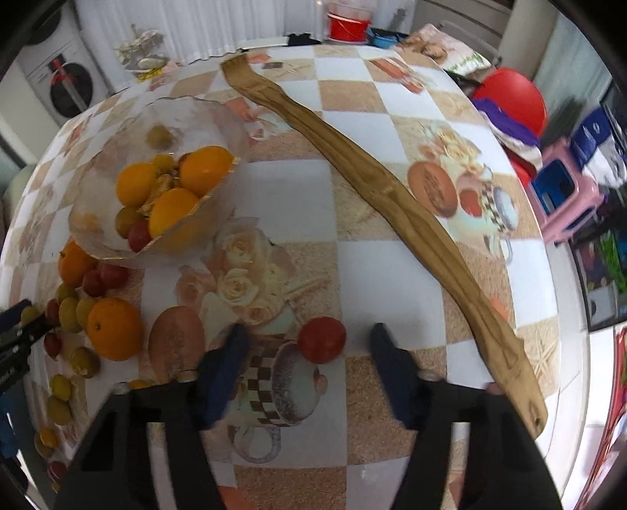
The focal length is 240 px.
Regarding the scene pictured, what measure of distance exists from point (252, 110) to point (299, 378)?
0.716ft

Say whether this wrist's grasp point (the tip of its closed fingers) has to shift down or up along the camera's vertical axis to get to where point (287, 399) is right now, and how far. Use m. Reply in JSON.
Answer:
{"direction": "down", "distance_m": 0.032}

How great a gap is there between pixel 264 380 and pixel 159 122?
193 mm

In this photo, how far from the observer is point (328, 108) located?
0.18 metres

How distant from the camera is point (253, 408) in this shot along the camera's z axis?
0.361ft

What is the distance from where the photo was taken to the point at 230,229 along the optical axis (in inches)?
5.66

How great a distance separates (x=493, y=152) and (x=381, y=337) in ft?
0.71

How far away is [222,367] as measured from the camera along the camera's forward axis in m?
0.08

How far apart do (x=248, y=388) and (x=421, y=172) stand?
18.5 centimetres

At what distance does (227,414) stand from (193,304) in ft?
0.21

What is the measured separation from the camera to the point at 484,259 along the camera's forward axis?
134 mm

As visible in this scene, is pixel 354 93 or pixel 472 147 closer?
pixel 472 147

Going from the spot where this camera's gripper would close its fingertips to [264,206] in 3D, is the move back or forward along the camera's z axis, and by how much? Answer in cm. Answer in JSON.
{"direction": "forward", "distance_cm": 1.9}

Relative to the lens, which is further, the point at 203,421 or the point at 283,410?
the point at 283,410

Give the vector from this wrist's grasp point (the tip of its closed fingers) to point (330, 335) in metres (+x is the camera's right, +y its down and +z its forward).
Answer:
(0.009, -0.006, -0.021)

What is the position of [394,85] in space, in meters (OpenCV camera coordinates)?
(0.097, -0.203, 0.198)

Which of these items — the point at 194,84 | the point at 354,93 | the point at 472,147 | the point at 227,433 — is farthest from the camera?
the point at 194,84

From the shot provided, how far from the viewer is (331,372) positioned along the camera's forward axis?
0.384ft

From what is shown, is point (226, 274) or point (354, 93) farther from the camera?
point (354, 93)

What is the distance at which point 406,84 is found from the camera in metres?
0.20

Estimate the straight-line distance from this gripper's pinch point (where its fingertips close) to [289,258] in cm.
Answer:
4.4

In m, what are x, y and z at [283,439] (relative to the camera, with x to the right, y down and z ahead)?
(-0.013, 0.091, 0.104)

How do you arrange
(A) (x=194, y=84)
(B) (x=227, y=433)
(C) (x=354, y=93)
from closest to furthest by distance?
(B) (x=227, y=433)
(C) (x=354, y=93)
(A) (x=194, y=84)

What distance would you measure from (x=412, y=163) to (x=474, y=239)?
2.92 inches

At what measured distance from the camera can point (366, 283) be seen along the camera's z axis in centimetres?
13.2

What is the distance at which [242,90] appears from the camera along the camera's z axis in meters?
0.19

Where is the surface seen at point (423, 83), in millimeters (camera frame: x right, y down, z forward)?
(138, -220, 200)
